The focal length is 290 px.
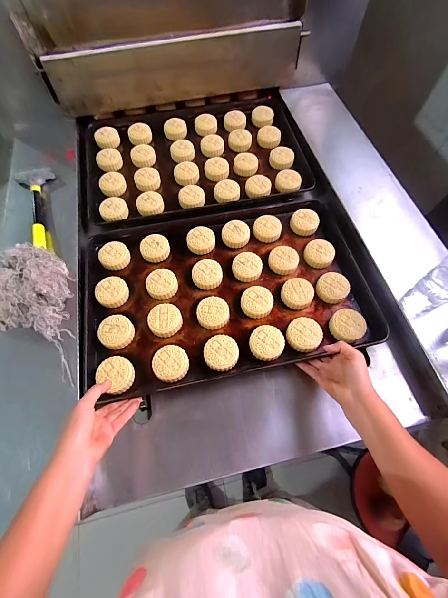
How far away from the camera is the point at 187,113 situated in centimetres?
88.2

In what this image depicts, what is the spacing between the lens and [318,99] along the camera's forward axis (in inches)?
35.21

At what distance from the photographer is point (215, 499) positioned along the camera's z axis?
3.827 feet

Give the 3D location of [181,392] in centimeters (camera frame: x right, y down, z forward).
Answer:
(-8.2, 18.3, 55.9)

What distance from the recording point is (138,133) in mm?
844

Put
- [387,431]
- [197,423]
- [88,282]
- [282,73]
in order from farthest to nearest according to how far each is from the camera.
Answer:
[282,73] > [88,282] > [197,423] > [387,431]

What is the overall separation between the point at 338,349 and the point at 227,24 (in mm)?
886

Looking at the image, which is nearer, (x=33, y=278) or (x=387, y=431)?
(x=387, y=431)

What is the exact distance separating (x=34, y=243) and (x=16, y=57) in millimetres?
563

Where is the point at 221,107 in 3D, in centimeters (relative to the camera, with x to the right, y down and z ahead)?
(-0.8, -59.5, 88.9)

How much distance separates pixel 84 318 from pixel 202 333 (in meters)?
0.244

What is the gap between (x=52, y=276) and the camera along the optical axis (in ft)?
1.905

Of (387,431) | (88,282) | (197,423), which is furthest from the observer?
(88,282)

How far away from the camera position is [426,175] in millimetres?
1266

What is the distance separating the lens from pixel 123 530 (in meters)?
0.627

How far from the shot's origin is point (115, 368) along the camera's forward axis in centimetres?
53.5

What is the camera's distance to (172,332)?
1.914 feet

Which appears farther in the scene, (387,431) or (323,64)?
(323,64)

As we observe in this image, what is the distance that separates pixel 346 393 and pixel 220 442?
0.243 m

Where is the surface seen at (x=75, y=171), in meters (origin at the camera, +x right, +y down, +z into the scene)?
(-0.400, -0.344, 0.771)

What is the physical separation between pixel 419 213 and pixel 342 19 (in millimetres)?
619

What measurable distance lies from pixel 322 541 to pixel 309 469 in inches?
42.47

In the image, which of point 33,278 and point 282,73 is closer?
point 33,278
